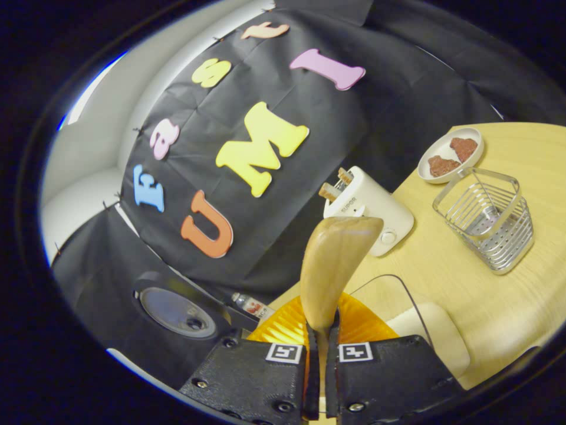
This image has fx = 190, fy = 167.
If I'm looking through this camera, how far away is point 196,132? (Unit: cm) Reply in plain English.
Point 196,132 has a depth from the camera of 77.1 centimetres.
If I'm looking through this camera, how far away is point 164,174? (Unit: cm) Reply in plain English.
Point 164,174 has a depth from the camera of 86.2 centimetres.
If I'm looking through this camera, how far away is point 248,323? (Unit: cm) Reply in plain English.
Point 248,323 has a depth from the camera of 88.2 centimetres.
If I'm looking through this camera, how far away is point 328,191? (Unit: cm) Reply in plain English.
Point 328,191 has a depth from the camera of 37.0 centimetres.
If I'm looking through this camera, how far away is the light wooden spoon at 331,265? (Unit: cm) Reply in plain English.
The light wooden spoon at 331,265 has a depth from the camera of 8.0 centimetres.
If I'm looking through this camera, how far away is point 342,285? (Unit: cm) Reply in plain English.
Point 342,285 has a depth from the camera of 8.3 centimetres.
